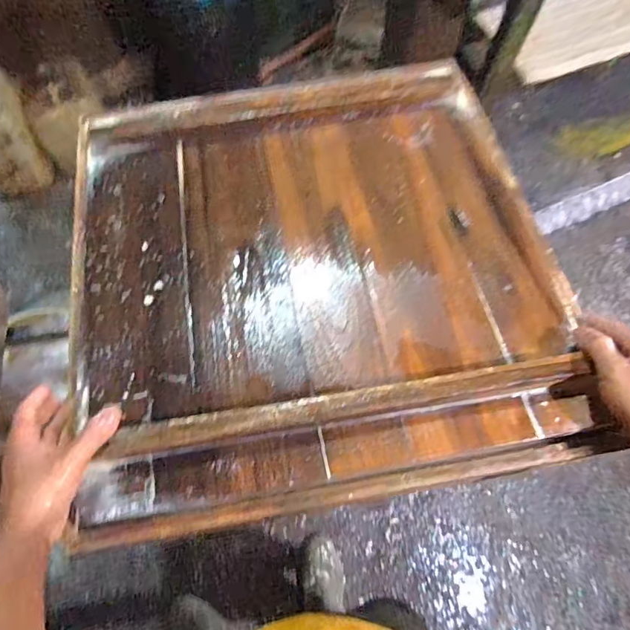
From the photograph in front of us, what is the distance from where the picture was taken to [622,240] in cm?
179.6

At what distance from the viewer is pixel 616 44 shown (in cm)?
139.3

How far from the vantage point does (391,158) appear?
59.0cm

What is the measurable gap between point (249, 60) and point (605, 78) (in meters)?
1.45

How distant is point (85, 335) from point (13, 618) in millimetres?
253

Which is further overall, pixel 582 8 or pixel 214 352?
pixel 582 8

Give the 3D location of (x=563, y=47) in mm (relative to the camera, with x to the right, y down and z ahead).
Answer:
(767, -834, 1465)

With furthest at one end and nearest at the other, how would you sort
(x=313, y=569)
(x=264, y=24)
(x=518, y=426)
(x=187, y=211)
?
(x=264, y=24), (x=313, y=569), (x=187, y=211), (x=518, y=426)

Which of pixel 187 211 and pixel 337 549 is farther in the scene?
pixel 337 549

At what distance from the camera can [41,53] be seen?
156.8 cm

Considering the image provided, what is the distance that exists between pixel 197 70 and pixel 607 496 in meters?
2.05

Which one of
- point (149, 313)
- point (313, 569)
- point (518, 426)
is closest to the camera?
point (518, 426)

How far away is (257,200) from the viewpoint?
1.837ft

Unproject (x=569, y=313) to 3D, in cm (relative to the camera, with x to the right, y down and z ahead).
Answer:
(26.4, -0.2, 49.8)

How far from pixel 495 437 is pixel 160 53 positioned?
1.94m

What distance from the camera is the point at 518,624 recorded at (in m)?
1.23

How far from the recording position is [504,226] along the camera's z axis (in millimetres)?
545

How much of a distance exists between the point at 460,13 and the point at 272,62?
1.03 meters

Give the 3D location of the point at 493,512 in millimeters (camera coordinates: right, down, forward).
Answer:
(500, 557, 1339)

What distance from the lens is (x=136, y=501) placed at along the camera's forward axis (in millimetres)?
409

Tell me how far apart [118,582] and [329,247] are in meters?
1.21

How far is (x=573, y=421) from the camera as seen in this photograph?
441 millimetres

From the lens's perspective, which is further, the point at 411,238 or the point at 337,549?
the point at 337,549
